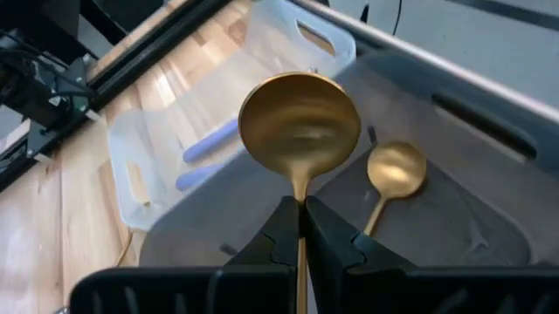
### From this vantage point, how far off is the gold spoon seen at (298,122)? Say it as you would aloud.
one hundred six millimetres

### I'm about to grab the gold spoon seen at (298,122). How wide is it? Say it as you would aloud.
thirty-nine millimetres

